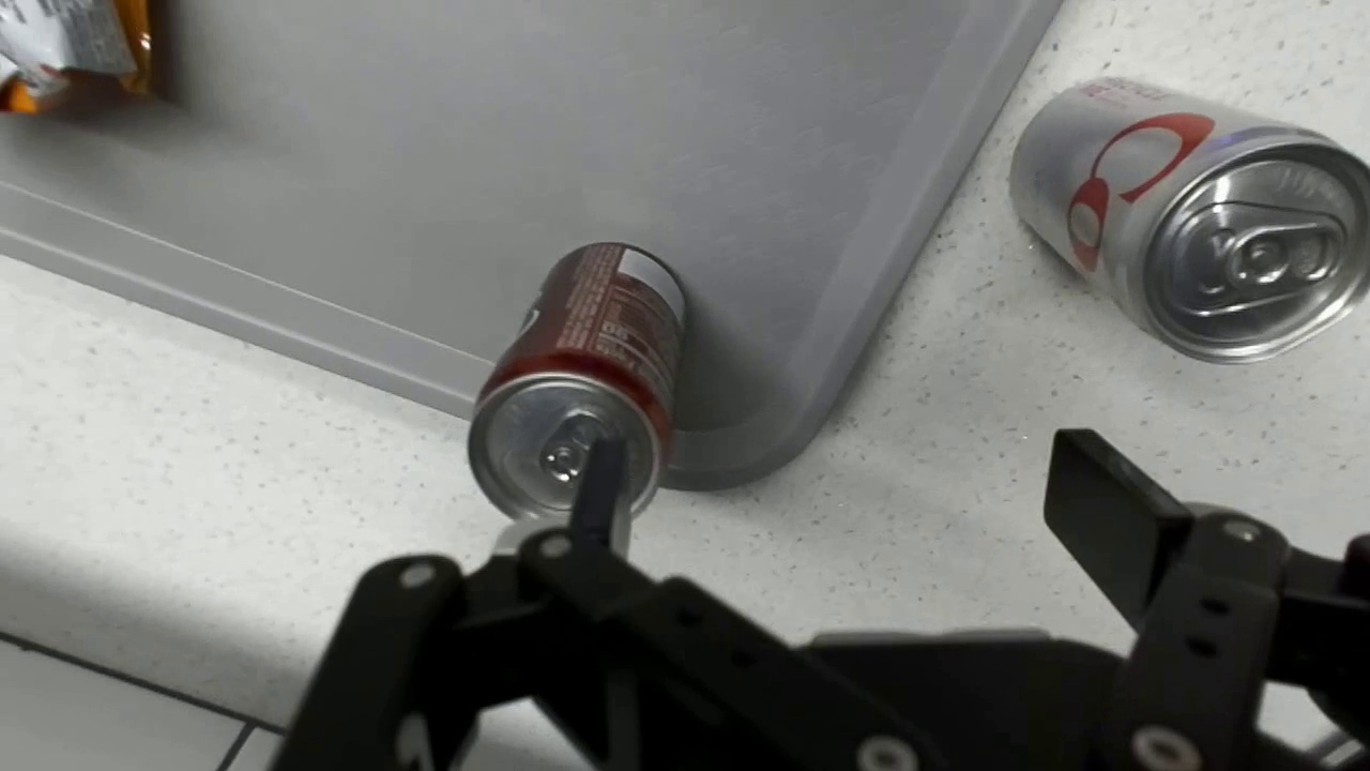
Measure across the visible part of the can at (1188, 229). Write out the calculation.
Actual span: about 5.8 cm
Edge pixels: (1158, 337), (1223, 106)
Span in pixels = sqrt((1223 - 1158)^2 + (337 - 106)^2) = 240 px
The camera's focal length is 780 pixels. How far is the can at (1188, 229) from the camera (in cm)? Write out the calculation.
Depth = focal length * actual span / span in pixels = 780 * 5.8 / 240 = 18.9 cm
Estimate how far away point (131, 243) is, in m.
0.300
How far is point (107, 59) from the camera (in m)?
0.235
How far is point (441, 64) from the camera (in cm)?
26.8
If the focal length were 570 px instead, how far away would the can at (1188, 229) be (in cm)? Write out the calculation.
Depth = focal length * actual span / span in pixels = 570 * 5.8 / 240 = 13.8 cm
